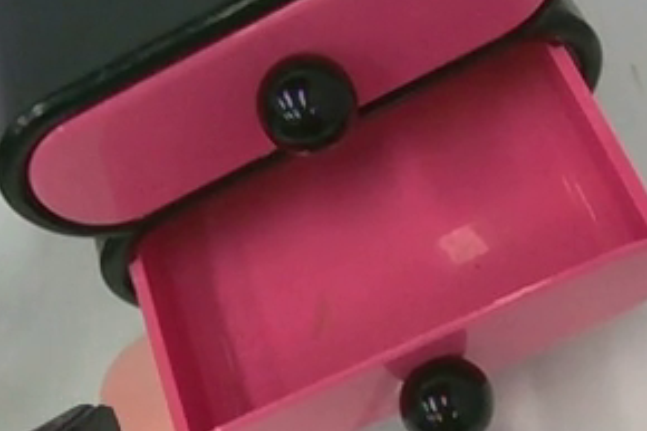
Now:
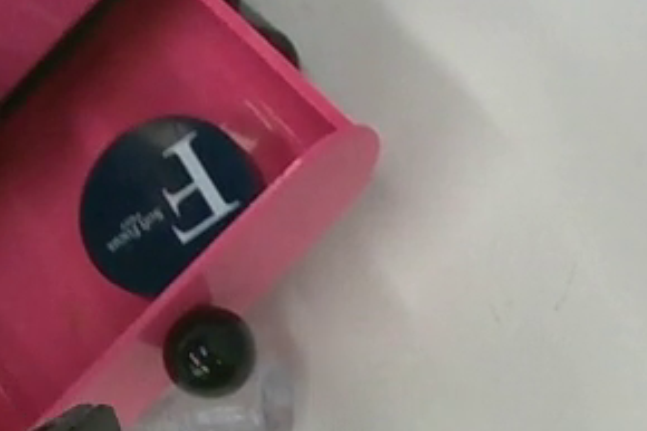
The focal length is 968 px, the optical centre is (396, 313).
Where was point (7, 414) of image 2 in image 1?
[230, 393]
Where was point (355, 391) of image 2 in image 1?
out of view
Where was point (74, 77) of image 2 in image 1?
[408, 109]
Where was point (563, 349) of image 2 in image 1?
out of view
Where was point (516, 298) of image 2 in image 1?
out of view
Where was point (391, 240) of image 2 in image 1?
[645, 365]
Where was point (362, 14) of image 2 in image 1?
out of view
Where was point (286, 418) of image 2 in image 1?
out of view
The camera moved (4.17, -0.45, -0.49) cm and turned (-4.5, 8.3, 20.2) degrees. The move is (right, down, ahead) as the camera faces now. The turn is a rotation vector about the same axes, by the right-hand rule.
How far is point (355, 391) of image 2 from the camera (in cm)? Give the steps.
Same point in image 1: out of view, so can't triangulate
Estimated depth ≈ 38.5 cm
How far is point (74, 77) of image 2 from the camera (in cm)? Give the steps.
Same point in image 1: (408, 109)
Lens distortion: small
With the camera's turn undone = (408, 109) rotated by (4.5, -8.3, -20.2) degrees = (181, 60)
Parallax in x = 181 - 74 = 107 px
Pixels from centre = 181 - 396 = -215 px
Depth = (focal length · move right - pixels from centre · move ahead) / parallax = (968 · 4.17 - (-215) · (-0.49)) / 107 = (4036.56 - 105.35) / 107 = 3931.21 / 107 = 36.7 cm
